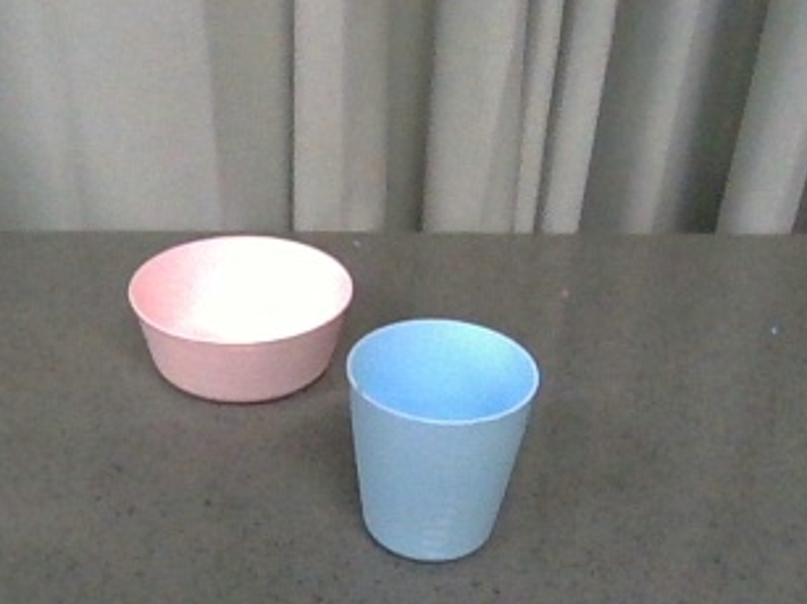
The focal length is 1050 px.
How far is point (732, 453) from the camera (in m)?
0.51
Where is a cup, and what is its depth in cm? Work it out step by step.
Pixel: (440, 389)
Endpoints: (442, 319), (442, 560)
Size in pixels = 560 − 319 = 241 px
Physical size ≈ 10.4 cm
Distance = focal length × physical size ÷ size in pixels = 1050 × 10.4 ÷ 241 = 45.3 cm
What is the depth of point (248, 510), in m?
0.47
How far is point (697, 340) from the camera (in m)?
0.60
